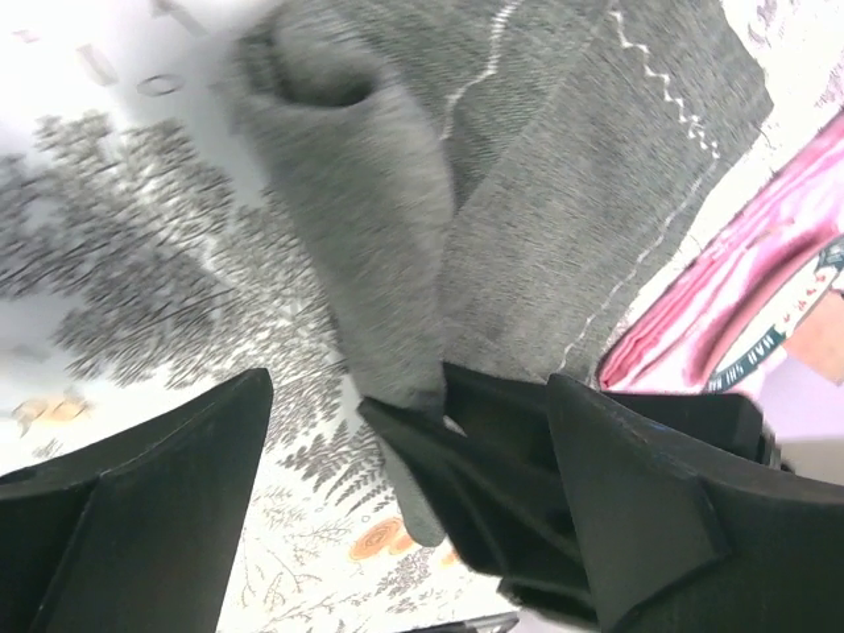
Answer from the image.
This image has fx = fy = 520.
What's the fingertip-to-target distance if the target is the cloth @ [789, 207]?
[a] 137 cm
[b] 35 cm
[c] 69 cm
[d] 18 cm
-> [b] 35 cm
